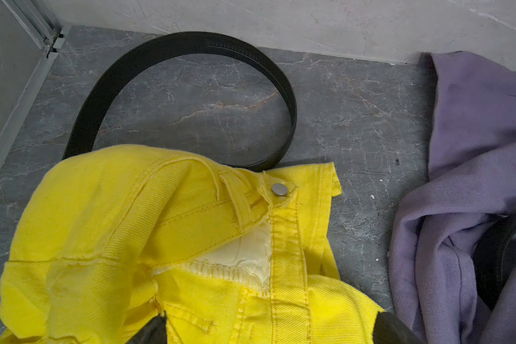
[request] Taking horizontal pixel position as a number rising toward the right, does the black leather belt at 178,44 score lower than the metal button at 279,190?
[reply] yes
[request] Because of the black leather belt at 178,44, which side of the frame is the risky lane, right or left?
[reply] left
